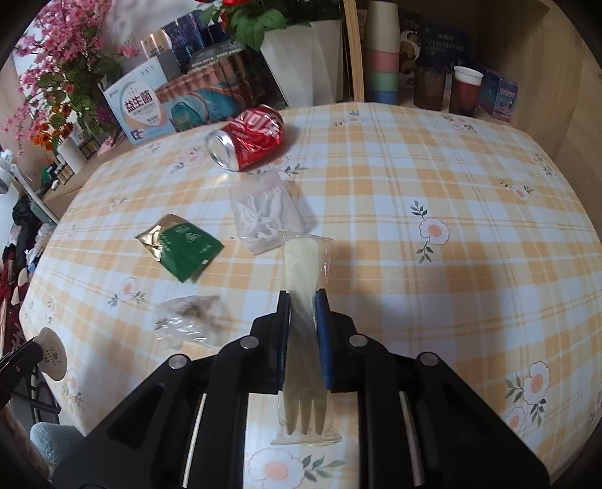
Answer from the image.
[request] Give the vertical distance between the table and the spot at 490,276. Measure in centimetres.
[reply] About 0 cm.
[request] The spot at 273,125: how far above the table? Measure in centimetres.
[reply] About 3 cm.
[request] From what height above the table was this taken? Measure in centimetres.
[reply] About 16 cm.
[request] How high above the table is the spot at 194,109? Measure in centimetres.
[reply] About 4 cm.
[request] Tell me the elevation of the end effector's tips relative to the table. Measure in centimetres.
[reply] About 4 cm.
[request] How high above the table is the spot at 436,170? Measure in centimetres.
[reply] About 0 cm.
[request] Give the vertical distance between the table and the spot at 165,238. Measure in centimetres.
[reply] About 2 cm.
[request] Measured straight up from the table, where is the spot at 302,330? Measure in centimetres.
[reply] About 4 cm.
